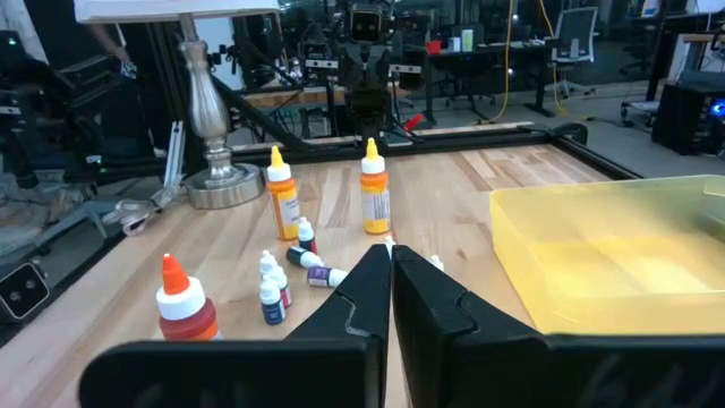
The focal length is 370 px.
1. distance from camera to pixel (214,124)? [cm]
57.3 cm.
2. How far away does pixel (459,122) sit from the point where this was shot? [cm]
439.6 cm.
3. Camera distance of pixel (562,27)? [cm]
456.4 cm.
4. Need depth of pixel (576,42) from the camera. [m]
4.635 m.
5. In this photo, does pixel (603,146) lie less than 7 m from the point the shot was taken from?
Yes.
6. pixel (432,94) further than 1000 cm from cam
No.
